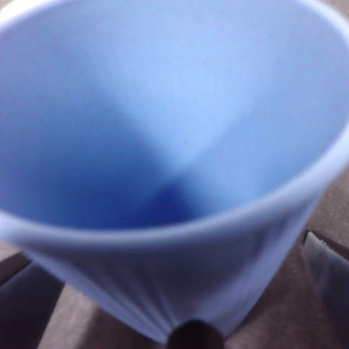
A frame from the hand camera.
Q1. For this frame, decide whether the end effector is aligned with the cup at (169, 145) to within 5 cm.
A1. Yep

